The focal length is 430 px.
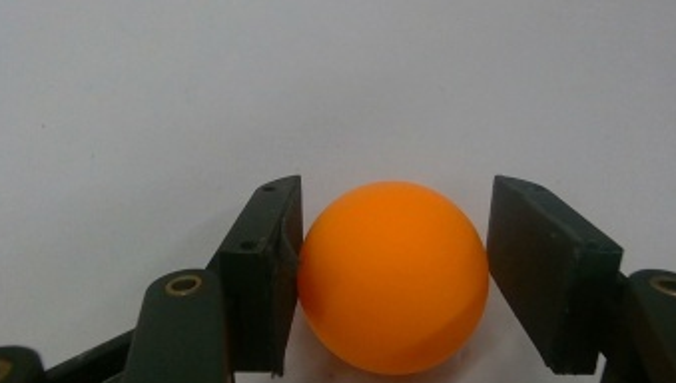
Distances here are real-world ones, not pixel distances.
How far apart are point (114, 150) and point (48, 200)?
0.077 feet

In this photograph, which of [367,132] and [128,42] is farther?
[128,42]

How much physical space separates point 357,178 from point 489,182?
0.041 m

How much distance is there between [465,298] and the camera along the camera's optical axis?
0.263 ft

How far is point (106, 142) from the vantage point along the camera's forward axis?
0.142 metres

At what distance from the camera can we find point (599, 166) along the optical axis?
13.6cm

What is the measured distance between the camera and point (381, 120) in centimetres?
14.7

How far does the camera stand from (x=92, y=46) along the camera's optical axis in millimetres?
169

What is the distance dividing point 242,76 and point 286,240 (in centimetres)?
9.5

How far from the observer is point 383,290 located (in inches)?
3.08

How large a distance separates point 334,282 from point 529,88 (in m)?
0.116

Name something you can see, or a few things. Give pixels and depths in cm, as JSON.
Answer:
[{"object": "orange ball", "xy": [389, 274], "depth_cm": 7.9}]

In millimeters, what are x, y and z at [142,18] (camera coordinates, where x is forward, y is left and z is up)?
(178, 78, 69)

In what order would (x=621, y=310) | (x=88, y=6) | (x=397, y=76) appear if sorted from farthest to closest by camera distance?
(x=88, y=6), (x=397, y=76), (x=621, y=310)

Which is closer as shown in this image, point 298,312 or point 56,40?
point 298,312

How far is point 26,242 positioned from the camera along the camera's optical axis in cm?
12.2

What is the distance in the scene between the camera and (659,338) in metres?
0.055

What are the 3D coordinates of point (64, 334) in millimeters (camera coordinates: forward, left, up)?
(107, 67, -35)
